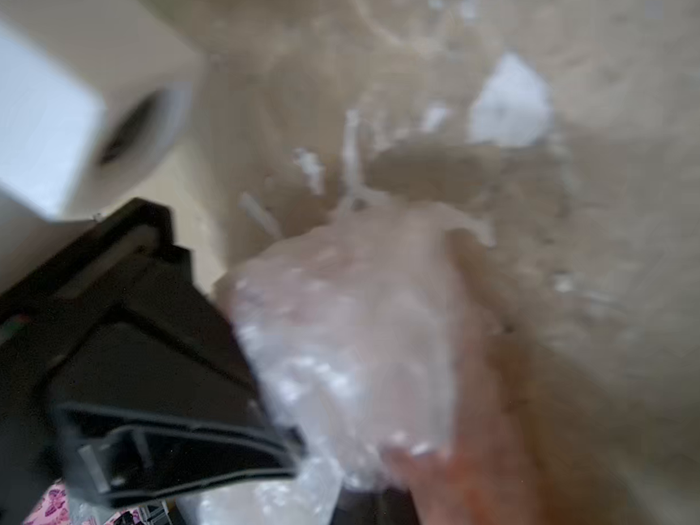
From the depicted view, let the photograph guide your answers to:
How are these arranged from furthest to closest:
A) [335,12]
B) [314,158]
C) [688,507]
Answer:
1. [314,158]
2. [335,12]
3. [688,507]

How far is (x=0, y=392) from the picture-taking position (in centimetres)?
8.9

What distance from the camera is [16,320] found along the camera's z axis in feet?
0.336

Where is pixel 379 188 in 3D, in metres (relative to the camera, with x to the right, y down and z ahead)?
(0.007, -0.017, 0.093)

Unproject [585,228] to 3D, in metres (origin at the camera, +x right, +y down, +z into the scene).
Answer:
(0.038, -0.005, 0.058)

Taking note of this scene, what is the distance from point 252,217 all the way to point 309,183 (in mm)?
47

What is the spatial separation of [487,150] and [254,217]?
106mm

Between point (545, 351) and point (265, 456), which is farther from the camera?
point (265, 456)

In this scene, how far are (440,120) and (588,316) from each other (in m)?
0.043

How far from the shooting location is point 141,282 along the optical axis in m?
0.117

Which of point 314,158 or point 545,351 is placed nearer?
point 545,351

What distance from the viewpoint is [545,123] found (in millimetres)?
59

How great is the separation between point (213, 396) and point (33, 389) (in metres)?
0.039

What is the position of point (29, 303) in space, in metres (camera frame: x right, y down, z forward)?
(-0.084, 0.010, 0.105)

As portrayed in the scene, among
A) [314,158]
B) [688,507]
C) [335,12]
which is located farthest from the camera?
[314,158]

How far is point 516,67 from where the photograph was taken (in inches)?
2.34

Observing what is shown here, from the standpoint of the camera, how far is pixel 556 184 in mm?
60

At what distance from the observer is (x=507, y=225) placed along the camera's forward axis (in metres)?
0.069

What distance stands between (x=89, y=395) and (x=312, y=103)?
88mm

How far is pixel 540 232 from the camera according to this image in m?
0.065

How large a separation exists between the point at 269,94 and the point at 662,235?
0.107m

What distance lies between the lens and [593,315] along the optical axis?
6.1 centimetres

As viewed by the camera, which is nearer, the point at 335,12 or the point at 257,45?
the point at 335,12
